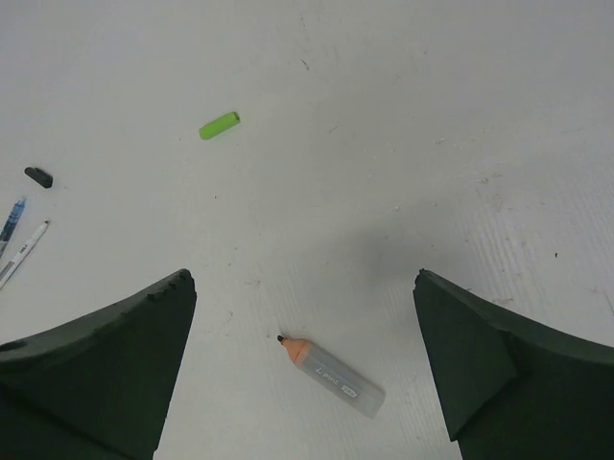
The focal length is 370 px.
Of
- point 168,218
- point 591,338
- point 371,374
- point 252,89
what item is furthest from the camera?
point 168,218

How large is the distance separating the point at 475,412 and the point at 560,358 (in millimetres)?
40

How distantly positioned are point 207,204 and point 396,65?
0.706ft

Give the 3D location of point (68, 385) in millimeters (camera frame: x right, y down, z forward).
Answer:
(-45, 29, 70)

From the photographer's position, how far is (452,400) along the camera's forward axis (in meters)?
0.111

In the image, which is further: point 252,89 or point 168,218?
point 168,218

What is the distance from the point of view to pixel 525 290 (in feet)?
0.899

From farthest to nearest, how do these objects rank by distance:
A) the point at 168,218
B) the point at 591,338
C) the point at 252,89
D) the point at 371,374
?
the point at 168,218
the point at 252,89
the point at 371,374
the point at 591,338

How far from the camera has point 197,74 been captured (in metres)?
0.379

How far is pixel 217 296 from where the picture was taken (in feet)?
1.194

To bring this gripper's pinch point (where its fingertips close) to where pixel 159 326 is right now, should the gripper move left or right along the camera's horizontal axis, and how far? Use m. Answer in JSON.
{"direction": "left", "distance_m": 0.043}

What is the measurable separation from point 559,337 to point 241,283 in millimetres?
300

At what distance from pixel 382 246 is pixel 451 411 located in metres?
0.204

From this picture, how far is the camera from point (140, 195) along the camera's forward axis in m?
0.400

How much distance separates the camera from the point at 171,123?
1.274 feet

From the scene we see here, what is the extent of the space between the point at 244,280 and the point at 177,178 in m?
0.129

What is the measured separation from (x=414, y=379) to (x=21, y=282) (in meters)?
0.477

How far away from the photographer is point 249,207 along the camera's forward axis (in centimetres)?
35.4

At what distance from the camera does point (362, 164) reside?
1.045 feet

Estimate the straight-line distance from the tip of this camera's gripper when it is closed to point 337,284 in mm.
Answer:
178

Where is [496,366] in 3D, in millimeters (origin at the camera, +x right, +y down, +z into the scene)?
(43, 31, 85)

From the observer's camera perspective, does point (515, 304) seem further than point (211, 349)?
No

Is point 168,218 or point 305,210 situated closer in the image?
point 305,210

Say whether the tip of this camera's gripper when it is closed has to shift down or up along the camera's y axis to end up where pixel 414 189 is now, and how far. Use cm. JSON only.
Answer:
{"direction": "up", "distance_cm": 5.3}

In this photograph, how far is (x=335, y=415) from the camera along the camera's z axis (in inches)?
12.61

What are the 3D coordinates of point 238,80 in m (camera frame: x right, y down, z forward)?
(-0.068, -0.149, 0.362)

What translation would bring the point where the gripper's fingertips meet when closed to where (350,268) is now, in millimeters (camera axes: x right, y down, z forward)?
(38, 13, 170)
